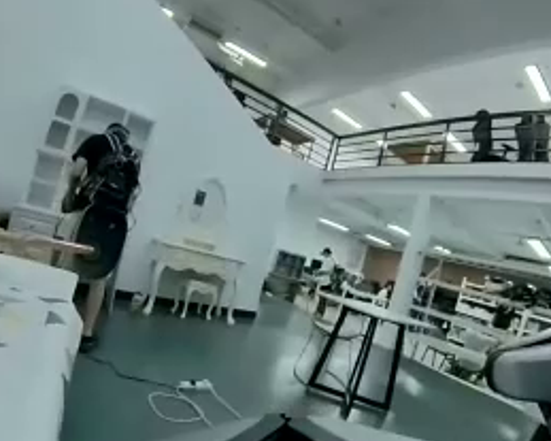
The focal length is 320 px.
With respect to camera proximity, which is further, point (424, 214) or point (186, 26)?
point (186, 26)

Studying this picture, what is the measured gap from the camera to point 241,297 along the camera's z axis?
4067mm

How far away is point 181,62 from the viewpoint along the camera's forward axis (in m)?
3.371

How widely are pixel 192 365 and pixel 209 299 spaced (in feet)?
4.457

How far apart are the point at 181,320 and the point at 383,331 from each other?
3182 mm

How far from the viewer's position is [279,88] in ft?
26.985

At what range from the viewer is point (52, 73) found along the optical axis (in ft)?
8.615

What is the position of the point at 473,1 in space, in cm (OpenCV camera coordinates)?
(302.5, -354.3, 412.7)

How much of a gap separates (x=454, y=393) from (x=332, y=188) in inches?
164.50

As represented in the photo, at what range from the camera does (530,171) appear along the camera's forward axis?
3190 mm

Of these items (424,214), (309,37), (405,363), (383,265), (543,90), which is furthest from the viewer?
(383,265)

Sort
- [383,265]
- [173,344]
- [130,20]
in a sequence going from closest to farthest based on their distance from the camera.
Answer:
[173,344] → [130,20] → [383,265]

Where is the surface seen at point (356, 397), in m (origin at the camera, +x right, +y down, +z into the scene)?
(0.620, 1.355, 2.199)

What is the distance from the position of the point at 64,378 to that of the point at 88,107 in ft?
10.236

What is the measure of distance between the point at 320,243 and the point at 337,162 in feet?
6.392

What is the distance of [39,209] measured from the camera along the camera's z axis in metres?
2.391

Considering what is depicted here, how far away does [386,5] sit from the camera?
514.7 cm

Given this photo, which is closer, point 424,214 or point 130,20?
point 130,20

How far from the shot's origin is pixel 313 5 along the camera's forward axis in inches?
226.65

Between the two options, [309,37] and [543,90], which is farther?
[309,37]

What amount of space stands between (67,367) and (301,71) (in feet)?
27.453

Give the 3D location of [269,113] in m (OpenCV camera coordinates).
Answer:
(-0.133, -2.112, 6.304)

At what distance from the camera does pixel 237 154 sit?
3876 millimetres
